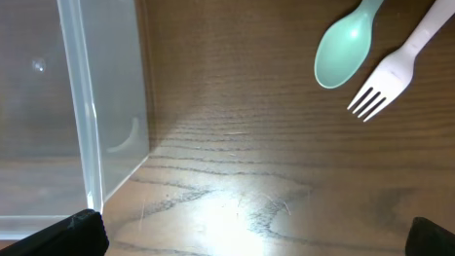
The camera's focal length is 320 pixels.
Prompt: If you stood in front of the camera facing into its lens, which hand would be on the side of the pale fork at (389, 80): right or left?
Response: left

Prompt: If the gripper swept sideways toward the pale fork at (389, 80), which of its sides, right or left, would the gripper reach first, as seen from the camera?
Response: left

Prompt: To centre the mint spoon at (346, 41) by trimming the frame, which side should I trim, right or left?
Response: left

